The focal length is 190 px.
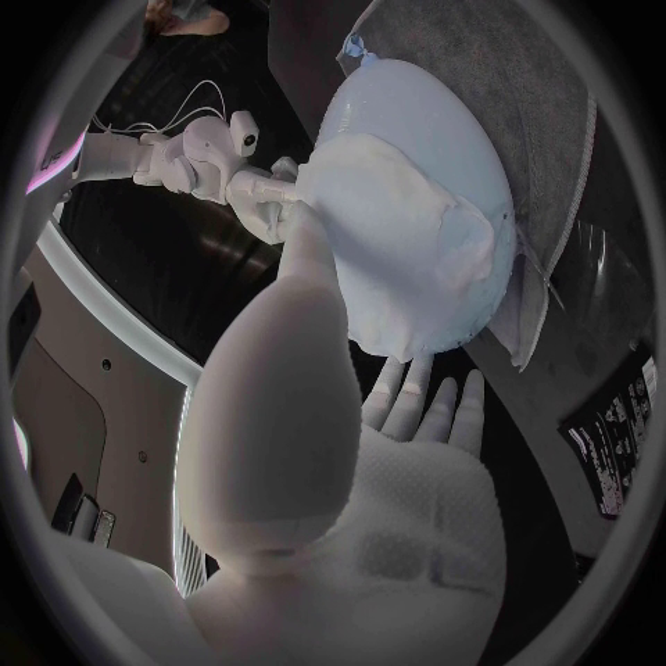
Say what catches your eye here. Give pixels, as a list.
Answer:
- mask [403, 236]

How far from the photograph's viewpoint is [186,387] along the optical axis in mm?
1282
